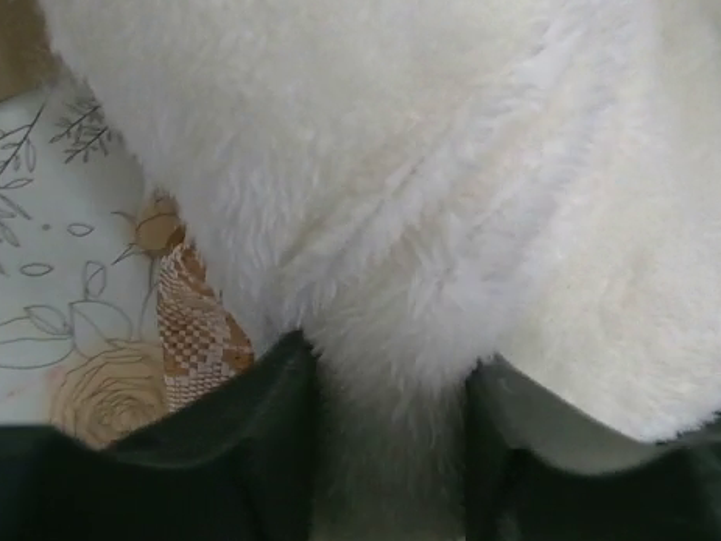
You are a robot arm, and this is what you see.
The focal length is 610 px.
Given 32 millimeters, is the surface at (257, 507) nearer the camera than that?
Nope.
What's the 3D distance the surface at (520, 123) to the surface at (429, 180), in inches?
1.0 inches.
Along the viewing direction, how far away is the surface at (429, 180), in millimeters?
120 millimeters.
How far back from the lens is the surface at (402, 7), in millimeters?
125 millimeters.
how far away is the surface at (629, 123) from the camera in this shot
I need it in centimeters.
14.3 centimeters.
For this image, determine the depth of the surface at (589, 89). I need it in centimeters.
13.5 centimeters.
